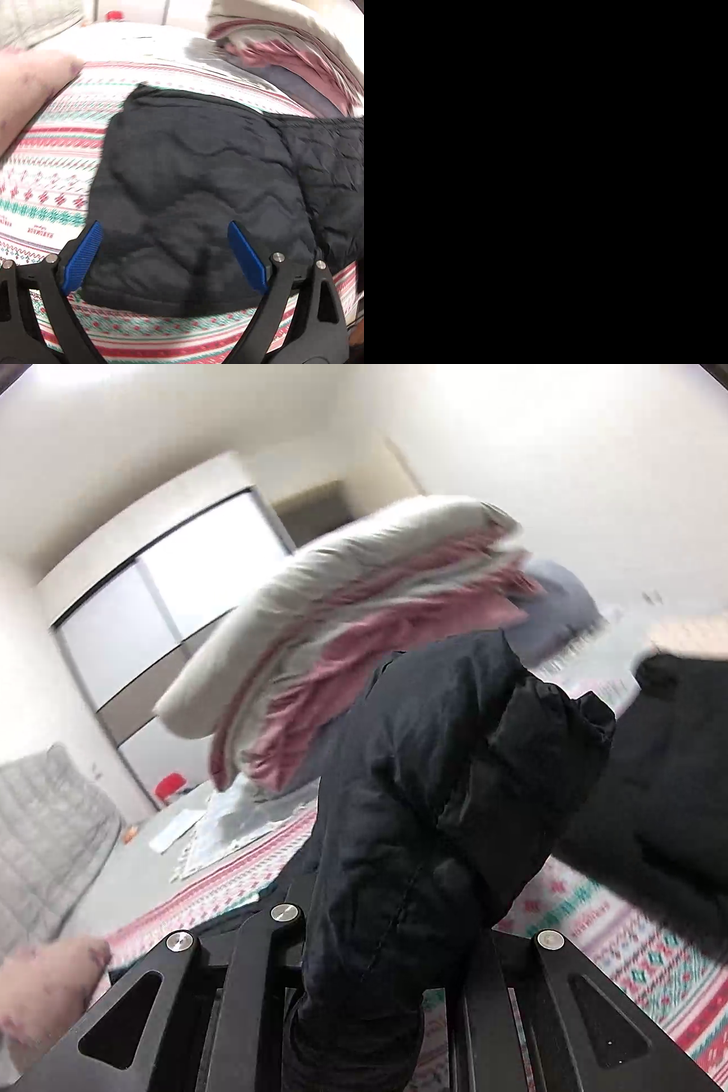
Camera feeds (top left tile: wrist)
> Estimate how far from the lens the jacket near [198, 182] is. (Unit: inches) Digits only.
7.8
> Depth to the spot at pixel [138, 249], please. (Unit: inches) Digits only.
6.3
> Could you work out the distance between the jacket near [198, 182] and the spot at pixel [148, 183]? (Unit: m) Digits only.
0.058
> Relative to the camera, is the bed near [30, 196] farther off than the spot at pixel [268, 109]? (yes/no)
No
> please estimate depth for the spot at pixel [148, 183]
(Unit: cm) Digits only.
18.5
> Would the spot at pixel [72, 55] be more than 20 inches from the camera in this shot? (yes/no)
No
